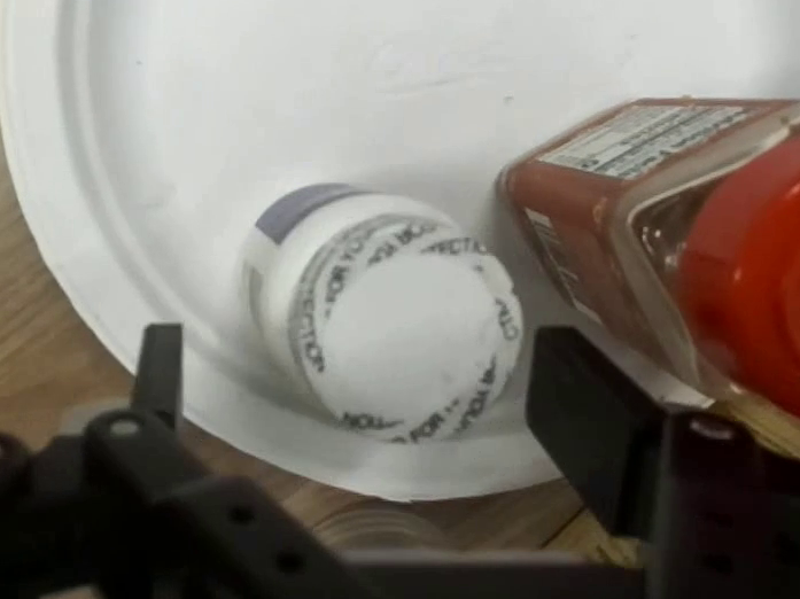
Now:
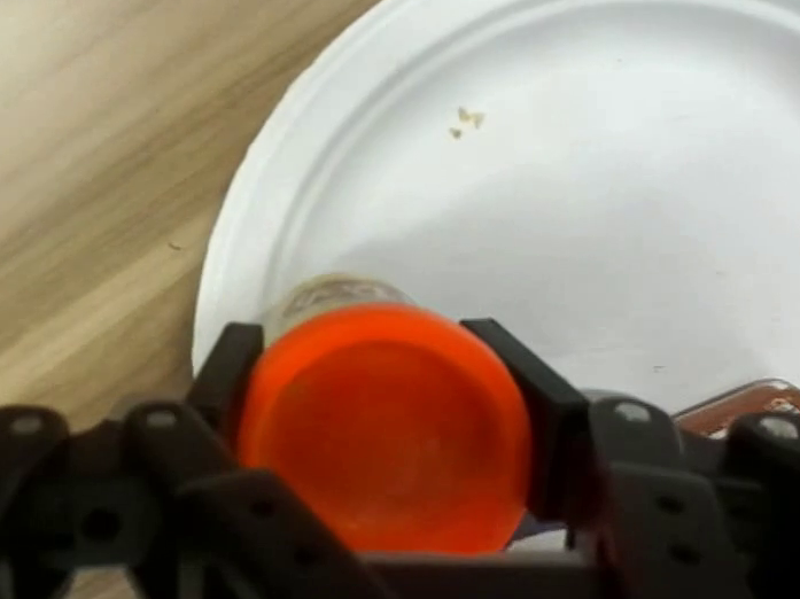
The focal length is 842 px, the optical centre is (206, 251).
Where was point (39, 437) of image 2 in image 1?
on the gripper
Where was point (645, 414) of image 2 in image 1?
on the gripper
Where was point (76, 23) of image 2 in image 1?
out of view
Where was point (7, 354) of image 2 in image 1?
out of view
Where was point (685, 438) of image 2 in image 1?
on the gripper
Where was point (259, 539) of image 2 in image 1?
on the gripper
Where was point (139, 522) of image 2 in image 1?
on the gripper
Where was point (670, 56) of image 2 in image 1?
out of view
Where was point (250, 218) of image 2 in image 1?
out of view
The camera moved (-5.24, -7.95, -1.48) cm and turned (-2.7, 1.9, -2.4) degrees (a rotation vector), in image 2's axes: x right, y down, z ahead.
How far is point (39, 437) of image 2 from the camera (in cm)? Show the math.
Match in image 1: it moves with the camera, so can't triangulate
Depth ≈ 11.5 cm
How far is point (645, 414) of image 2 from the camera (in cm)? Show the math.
Match in image 1: it moves with the camera, so can't triangulate
Depth ≈ 12.4 cm
